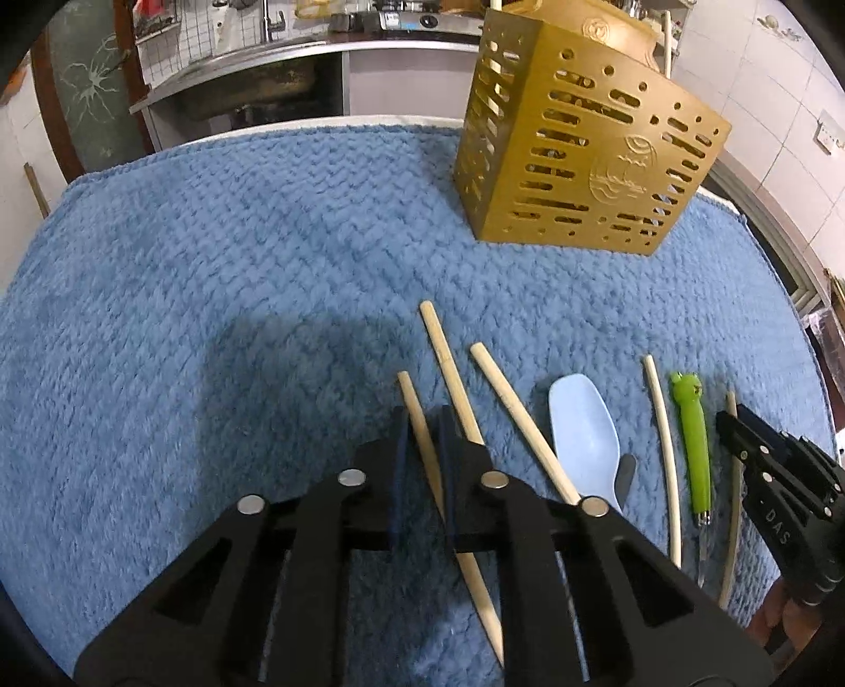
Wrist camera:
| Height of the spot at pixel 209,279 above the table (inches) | 0 |
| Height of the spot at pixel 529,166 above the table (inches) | 2 |
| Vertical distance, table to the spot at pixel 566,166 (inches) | 2 |
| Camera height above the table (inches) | 5 |
